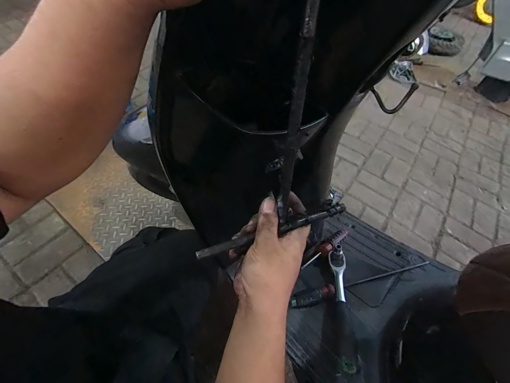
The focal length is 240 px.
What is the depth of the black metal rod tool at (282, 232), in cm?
28.6
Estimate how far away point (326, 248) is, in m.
0.605
